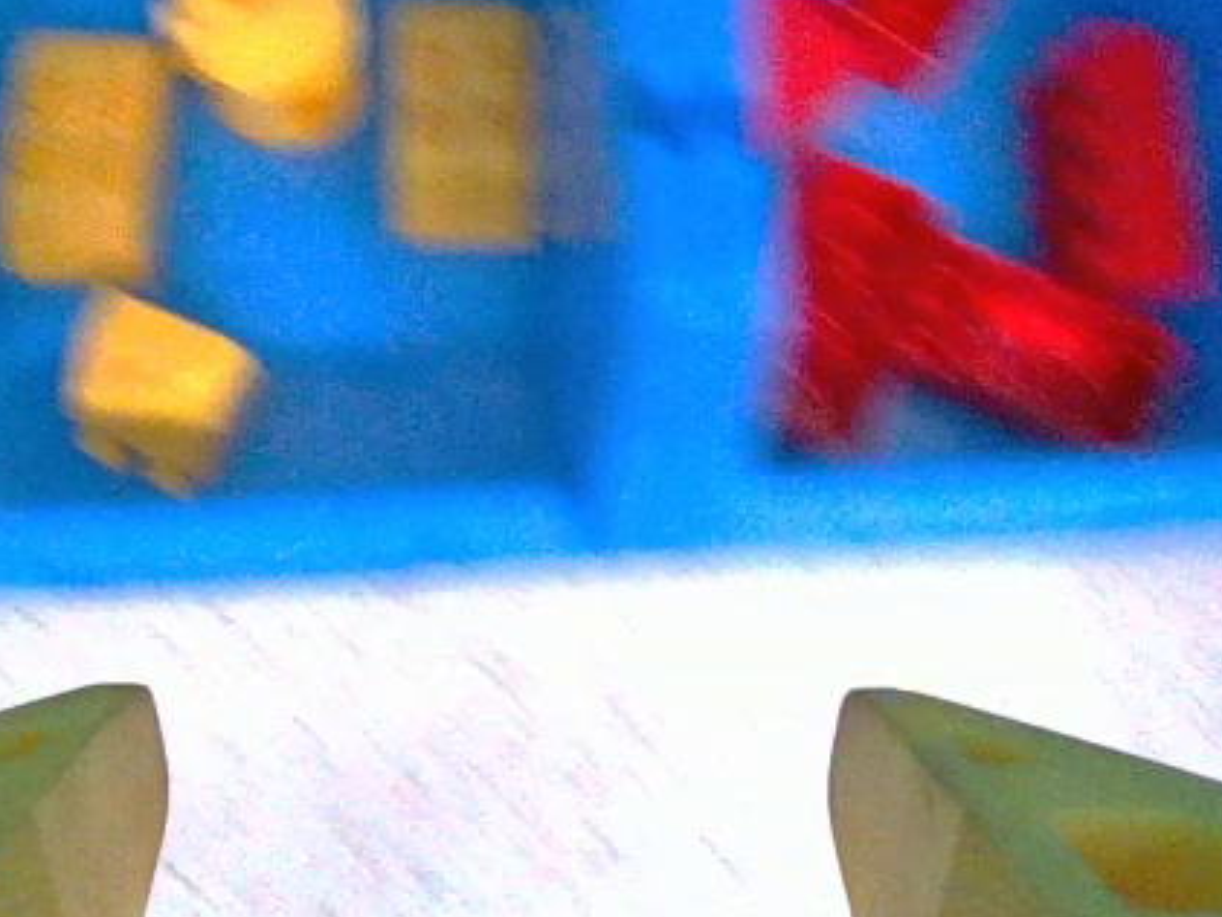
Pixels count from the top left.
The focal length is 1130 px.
Input: If a printed copy of the photo were rotated by 180 degrees twice, where would the yellow brick at [88, 117] be, right or left?
Output: left
Input: Suppose the yellow brick at [88, 117] gets flicked horizontally so it crosses the whole picture before leaving. Does it go left or right?
Output: right
